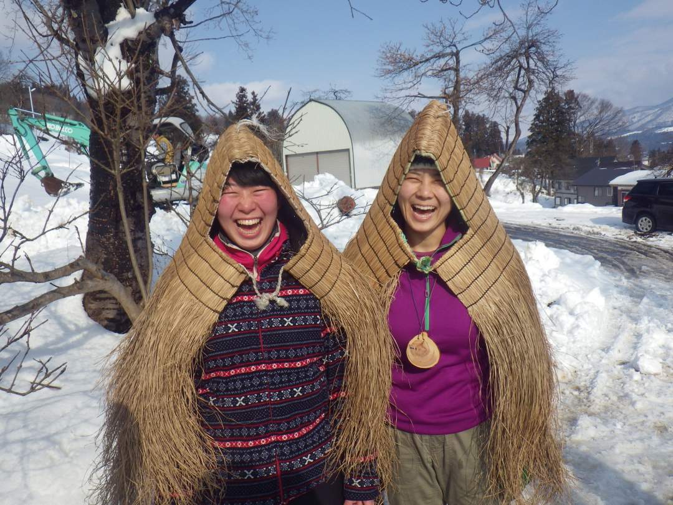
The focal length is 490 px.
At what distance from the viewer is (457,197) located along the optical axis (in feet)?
6.11

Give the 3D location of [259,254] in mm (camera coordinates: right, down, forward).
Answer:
(-267, 5, 1685)

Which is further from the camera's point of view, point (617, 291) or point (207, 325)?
point (617, 291)

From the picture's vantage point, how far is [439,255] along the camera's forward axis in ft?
6.46

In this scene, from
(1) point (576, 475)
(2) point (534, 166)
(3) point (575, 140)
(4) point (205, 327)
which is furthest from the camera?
(3) point (575, 140)

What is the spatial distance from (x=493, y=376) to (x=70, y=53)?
2.73 meters

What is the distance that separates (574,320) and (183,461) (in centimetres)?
479

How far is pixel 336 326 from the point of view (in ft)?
5.85

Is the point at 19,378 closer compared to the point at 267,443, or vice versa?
the point at 267,443

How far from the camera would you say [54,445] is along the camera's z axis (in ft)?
9.07

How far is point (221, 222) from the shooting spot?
1653 millimetres

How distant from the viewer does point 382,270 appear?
6.63 ft

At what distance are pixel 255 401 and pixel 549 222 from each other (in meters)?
15.0

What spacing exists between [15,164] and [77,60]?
0.86 m

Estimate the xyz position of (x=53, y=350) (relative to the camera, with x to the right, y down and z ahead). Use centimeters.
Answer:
(-227, 79, 390)

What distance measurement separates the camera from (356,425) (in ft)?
5.98

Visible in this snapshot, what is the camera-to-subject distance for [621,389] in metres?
4.05

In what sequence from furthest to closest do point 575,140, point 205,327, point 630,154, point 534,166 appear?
point 630,154
point 575,140
point 534,166
point 205,327

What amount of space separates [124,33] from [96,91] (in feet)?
3.66

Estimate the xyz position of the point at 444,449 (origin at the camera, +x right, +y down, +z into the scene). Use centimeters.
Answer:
(43, 78, 193)

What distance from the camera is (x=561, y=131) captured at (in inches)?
1217

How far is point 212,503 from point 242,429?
296 millimetres

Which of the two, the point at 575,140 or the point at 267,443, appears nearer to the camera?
the point at 267,443
